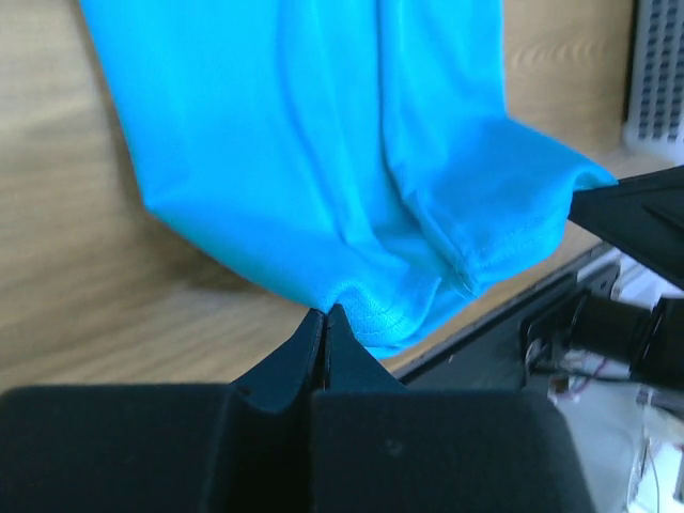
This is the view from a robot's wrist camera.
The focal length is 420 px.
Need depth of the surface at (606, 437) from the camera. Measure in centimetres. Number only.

60.8

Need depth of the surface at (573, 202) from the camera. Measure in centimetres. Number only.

21.1

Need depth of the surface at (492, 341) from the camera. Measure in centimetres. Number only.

35.1

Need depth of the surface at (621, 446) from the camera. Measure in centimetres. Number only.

66.3

